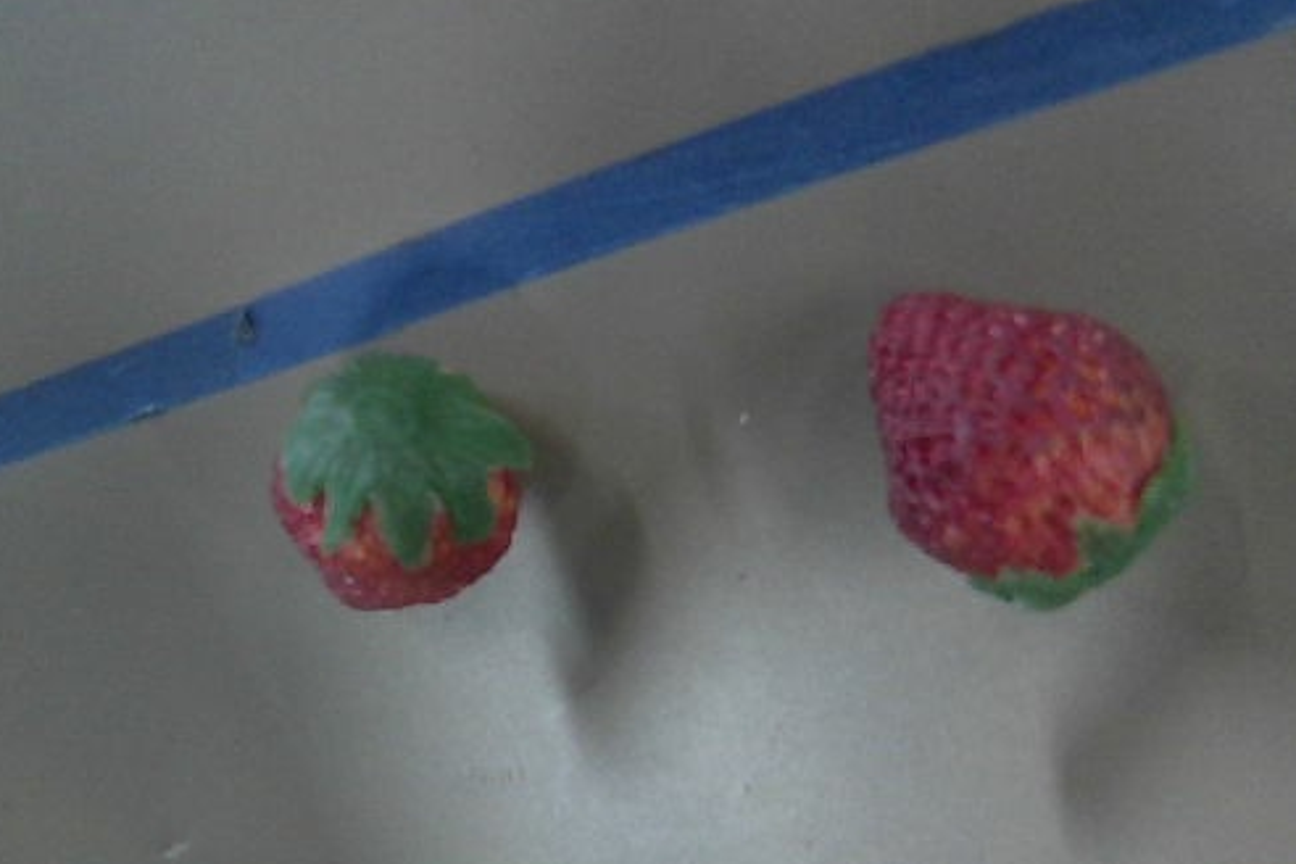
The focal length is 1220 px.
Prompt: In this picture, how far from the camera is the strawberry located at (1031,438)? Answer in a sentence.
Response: The estimated depth of the strawberry located at (1031,438) from the camera is 12.5 centimeters.

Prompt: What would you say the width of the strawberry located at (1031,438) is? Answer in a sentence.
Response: The span of the strawberry located at (1031,438) from edge to edge is 3.3 centimeters.

